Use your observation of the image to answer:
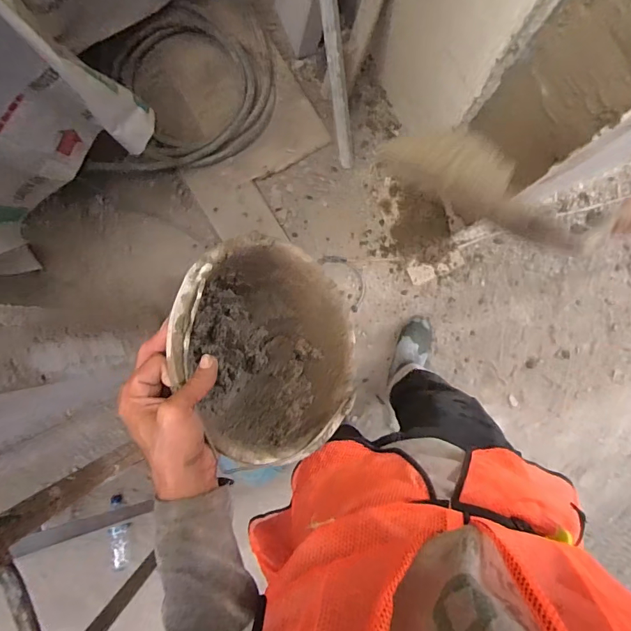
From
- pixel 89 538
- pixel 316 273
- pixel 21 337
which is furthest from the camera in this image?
pixel 89 538

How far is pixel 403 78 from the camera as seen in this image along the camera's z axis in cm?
129.8

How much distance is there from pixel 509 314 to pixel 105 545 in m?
1.59

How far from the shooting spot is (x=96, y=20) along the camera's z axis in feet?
3.97

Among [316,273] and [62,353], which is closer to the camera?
[316,273]

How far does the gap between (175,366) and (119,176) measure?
1.24m

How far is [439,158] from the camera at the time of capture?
0.29m

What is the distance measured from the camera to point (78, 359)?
841mm

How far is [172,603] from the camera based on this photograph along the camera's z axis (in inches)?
14.03

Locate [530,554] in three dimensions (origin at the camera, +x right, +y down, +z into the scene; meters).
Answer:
(0.176, 0.196, 0.347)

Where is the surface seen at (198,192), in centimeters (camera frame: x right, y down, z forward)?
(-38.8, -40.9, 140.6)

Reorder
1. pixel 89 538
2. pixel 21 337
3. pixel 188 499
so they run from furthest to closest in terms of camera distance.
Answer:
pixel 89 538 → pixel 21 337 → pixel 188 499

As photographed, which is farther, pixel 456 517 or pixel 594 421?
pixel 594 421

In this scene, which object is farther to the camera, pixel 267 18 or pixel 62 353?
pixel 267 18

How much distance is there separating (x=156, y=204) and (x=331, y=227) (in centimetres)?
59.1

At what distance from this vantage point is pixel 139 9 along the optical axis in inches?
50.64

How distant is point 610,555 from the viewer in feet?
4.85

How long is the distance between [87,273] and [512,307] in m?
1.45

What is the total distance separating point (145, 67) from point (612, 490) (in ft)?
7.03

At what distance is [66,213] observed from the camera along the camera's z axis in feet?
4.59

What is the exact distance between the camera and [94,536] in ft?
4.65

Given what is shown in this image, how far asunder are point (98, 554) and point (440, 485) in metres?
1.42

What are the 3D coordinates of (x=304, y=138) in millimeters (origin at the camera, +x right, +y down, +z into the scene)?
(-39, -617, 1477)
